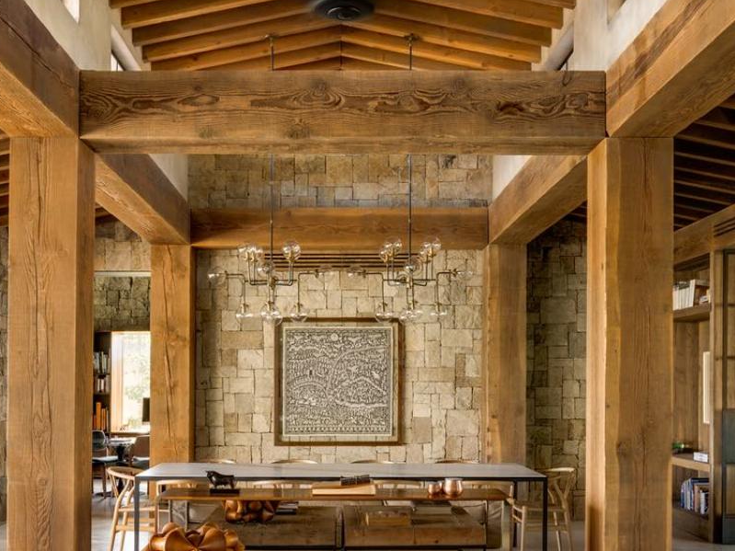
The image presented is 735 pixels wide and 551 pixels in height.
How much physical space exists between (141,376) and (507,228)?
7.55 m

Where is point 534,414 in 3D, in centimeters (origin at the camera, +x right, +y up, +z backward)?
(183, -153, -1035)

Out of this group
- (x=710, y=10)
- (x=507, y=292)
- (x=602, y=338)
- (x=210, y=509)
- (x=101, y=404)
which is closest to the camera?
(x=710, y=10)

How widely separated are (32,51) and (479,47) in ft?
12.1

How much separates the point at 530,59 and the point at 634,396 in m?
3.00

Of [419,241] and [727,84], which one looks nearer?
[727,84]

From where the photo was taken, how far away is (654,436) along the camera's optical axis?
5227mm

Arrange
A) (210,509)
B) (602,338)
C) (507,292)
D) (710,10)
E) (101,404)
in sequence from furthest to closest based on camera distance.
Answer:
1. (101,404)
2. (507,292)
3. (210,509)
4. (602,338)
5. (710,10)

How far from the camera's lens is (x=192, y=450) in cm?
985

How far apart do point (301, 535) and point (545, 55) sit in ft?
12.5

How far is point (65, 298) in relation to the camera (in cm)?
515

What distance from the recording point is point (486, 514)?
623cm

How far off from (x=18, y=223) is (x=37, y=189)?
221 millimetres

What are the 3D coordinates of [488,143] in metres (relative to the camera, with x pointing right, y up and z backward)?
(0.69, 0.76, -5.41)

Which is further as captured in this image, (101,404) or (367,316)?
(101,404)

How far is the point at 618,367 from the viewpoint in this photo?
5236 millimetres

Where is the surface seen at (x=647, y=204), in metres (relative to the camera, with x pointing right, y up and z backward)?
(1.57, 0.40, -5.34)

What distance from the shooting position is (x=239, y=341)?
10204mm

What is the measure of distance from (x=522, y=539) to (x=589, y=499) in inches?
74.2

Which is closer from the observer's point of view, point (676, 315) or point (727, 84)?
point (727, 84)

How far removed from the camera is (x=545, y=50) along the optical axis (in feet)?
22.5

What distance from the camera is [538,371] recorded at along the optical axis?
10388 millimetres

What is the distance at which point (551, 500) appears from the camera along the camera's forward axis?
930 cm
